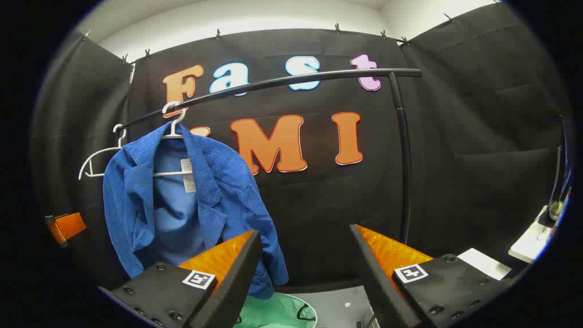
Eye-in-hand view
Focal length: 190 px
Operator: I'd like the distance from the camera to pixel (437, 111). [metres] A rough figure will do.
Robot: 0.78 metres
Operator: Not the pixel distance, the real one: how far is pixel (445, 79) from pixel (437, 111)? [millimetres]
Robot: 234 millimetres
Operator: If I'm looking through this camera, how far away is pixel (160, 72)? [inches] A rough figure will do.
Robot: 30 inches
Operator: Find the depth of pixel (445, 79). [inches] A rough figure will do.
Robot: 26 inches
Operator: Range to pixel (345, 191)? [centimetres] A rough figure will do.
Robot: 98 centimetres
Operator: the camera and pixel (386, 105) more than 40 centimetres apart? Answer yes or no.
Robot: yes
